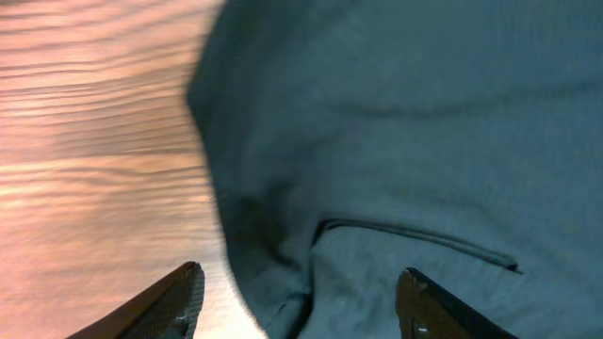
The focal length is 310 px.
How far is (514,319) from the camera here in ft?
0.84

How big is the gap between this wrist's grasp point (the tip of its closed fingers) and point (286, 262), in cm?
12.5

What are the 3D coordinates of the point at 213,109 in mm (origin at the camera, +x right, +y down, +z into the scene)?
(-53, -36, 179)

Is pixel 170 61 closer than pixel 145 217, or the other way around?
pixel 170 61

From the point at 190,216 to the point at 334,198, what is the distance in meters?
0.10

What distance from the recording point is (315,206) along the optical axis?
20.5cm

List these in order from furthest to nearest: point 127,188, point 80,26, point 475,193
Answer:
point 475,193, point 127,188, point 80,26

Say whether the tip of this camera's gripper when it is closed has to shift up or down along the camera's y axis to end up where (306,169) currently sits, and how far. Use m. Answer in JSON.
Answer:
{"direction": "up", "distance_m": 0.034}

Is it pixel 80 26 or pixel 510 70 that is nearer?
pixel 80 26

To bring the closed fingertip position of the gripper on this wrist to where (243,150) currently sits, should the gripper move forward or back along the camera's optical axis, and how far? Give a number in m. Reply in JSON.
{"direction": "forward", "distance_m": 0.093}

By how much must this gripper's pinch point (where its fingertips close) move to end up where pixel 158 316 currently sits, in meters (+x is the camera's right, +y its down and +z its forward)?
(-0.031, -0.001, -0.028)

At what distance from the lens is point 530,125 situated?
0.667ft

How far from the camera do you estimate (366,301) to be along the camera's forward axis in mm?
234

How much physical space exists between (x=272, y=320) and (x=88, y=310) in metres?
0.13

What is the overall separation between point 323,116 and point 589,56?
17.4cm

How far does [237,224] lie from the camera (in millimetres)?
203

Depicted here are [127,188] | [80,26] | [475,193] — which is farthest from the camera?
[475,193]

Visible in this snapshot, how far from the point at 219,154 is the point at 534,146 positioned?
21.2 cm

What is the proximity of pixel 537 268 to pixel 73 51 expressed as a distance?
351 mm

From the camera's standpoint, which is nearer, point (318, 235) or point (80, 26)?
point (80, 26)

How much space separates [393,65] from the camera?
0.597 ft

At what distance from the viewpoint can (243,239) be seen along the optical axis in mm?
207

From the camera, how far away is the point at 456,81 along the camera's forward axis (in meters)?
0.19

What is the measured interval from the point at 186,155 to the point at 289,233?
8.4 centimetres

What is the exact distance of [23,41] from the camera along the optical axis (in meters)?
0.16

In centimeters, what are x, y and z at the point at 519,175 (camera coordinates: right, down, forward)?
(15.3, 0.4, 21.4)

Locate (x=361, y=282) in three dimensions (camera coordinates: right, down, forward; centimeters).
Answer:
(4.3, 8.4, 22.8)
